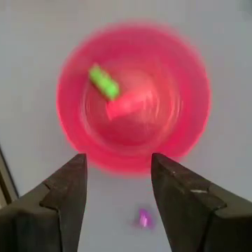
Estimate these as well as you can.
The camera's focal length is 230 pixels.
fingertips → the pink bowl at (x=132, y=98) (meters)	0.12
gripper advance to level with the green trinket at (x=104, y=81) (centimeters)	11
